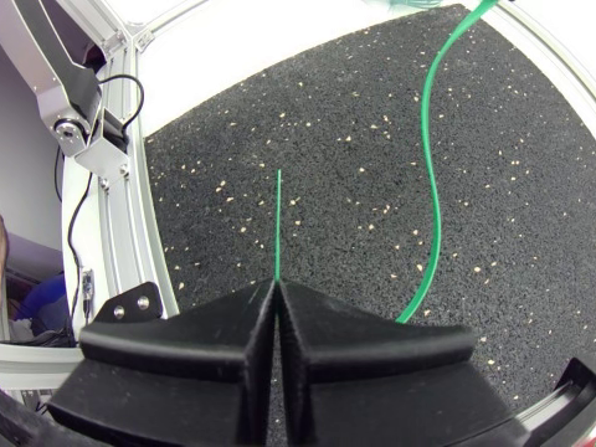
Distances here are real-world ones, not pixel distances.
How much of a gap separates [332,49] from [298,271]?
0.298 metres

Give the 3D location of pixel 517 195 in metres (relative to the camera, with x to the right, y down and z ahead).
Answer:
(0.231, -0.025, 0.230)

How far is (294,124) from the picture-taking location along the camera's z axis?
1.013 feet

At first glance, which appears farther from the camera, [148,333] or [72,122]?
[72,122]

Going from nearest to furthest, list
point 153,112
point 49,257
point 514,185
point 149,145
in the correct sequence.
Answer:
1. point 514,185
2. point 149,145
3. point 153,112
4. point 49,257

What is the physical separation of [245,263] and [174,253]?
0.088 meters

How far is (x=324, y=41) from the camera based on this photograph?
1.187 feet

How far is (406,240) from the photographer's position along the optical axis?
0.247 metres

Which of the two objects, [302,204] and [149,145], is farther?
[149,145]

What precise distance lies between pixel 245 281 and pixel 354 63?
0.295 meters

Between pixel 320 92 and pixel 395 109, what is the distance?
9.2 cm

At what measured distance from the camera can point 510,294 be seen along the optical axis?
0.207 m

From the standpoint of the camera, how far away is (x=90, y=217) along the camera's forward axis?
36.2 centimetres

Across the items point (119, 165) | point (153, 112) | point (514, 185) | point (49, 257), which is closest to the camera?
point (514, 185)

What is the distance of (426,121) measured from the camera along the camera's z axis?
26.8 cm

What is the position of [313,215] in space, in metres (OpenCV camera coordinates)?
(0.015, -0.008, 0.273)

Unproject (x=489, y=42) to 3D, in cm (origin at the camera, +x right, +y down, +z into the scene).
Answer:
(30.0, -26.7, 28.8)

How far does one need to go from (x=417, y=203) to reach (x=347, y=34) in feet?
0.892

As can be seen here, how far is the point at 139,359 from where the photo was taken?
0.116ft

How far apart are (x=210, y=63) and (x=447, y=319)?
0.485 meters

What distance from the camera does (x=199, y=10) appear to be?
0.487m

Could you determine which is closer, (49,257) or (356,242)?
(356,242)

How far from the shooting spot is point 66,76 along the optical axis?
0.658ft
